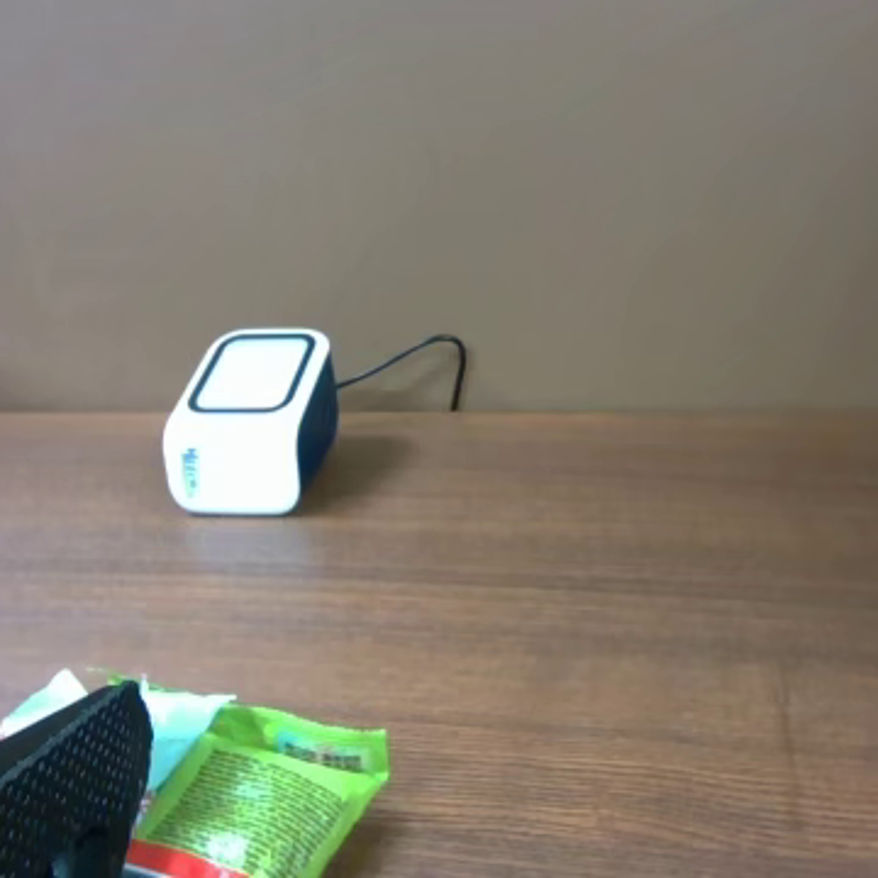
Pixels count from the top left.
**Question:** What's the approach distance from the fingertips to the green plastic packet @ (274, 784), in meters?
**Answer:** About 0.122 meters.

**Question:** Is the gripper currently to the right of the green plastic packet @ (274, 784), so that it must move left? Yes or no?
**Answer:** Yes.

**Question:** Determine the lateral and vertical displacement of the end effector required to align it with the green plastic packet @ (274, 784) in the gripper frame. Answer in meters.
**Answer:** Left: 0.087 meters; down: 0.148 meters.

